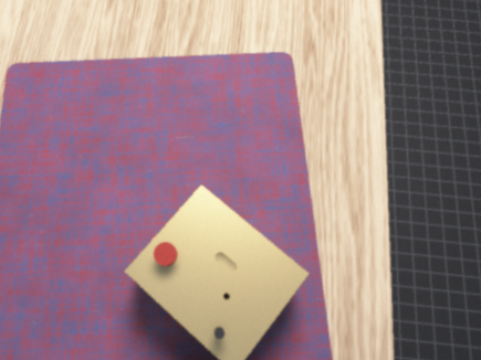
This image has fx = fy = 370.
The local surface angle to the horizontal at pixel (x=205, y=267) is 0°.
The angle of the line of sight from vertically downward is 17°.
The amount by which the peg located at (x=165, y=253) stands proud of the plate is 0.01 m.
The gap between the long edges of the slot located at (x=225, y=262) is 0.01 m.
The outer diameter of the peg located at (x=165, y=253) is 0.02 m.
